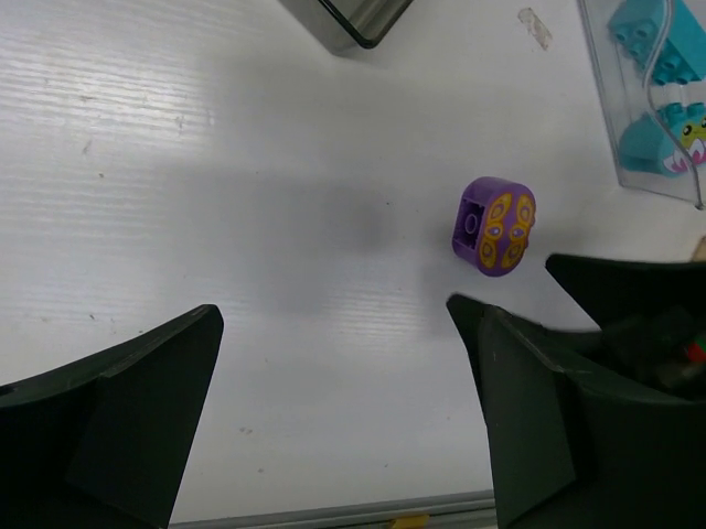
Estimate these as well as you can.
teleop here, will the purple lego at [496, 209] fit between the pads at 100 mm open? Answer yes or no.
yes

